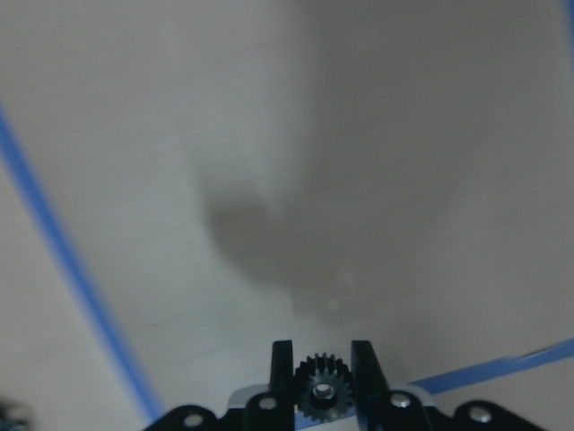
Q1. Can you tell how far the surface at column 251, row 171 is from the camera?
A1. 0.175m

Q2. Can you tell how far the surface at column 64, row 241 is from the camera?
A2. 0.184m

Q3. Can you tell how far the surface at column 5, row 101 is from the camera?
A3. 0.170m

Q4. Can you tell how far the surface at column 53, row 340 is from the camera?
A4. 0.196m

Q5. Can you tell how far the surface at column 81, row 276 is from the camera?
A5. 0.188m

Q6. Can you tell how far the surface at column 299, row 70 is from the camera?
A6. 0.164m

